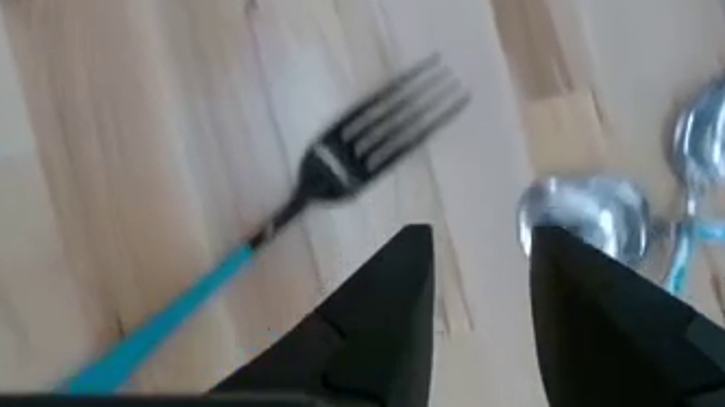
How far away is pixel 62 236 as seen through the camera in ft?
0.771

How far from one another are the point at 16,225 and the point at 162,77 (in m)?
0.065

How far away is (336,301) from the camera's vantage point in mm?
79

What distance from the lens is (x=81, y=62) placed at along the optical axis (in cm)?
23.7

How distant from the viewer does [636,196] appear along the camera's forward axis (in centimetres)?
29.5

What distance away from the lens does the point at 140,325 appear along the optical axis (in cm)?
24.1

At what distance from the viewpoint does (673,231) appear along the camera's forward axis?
309mm

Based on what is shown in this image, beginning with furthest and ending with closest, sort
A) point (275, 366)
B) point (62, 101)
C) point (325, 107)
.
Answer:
point (325, 107), point (62, 101), point (275, 366)

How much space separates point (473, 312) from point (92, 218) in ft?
0.464

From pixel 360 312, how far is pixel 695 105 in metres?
0.283

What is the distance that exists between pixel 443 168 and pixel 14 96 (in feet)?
0.492

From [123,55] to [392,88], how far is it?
9.7 cm

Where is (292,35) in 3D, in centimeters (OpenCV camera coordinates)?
(-2.5, -6.2, 25.8)

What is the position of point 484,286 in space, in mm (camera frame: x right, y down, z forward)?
(48, 32, 280)

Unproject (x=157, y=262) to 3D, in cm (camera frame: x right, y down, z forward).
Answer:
(-6.7, 1.9, 24.4)

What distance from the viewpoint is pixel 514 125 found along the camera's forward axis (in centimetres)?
28.6

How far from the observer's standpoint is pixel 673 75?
31.2 cm

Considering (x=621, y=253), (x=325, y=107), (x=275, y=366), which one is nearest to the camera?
(x=275, y=366)

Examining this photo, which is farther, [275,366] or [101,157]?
[101,157]

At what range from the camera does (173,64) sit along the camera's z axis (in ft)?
0.807

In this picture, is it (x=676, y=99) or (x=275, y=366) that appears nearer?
(x=275, y=366)

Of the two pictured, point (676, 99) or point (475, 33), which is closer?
point (475, 33)

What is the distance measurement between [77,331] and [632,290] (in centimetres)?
19.9
